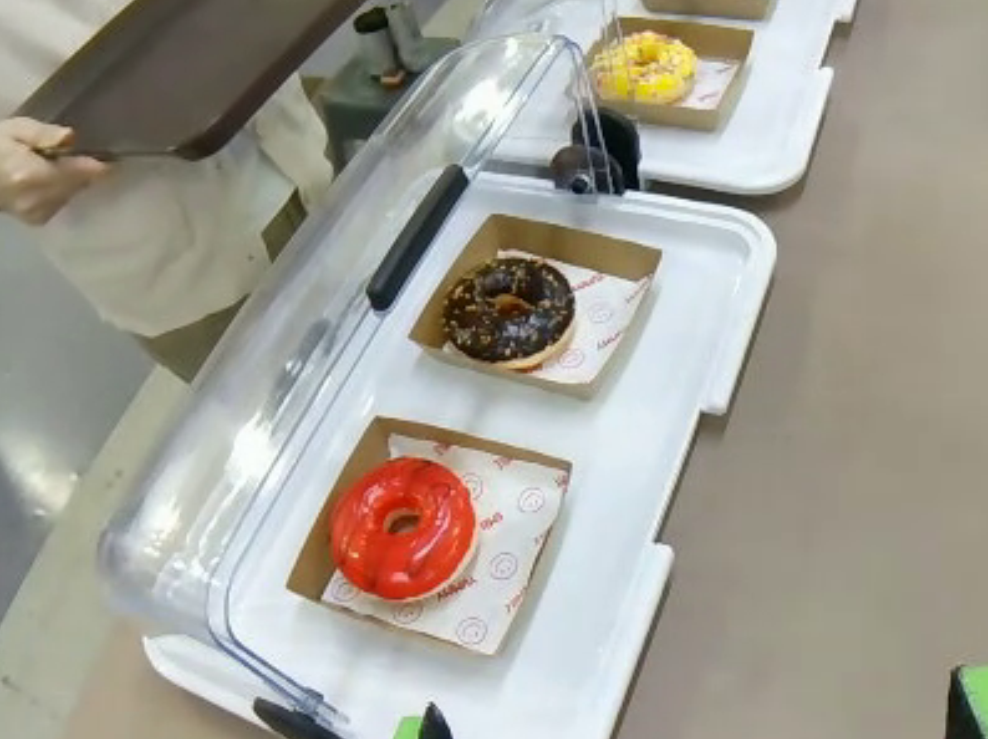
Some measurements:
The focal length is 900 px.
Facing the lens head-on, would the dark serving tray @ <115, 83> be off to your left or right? right
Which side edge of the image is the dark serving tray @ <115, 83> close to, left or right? left
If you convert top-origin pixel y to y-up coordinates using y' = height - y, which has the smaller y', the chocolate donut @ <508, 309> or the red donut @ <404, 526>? the red donut
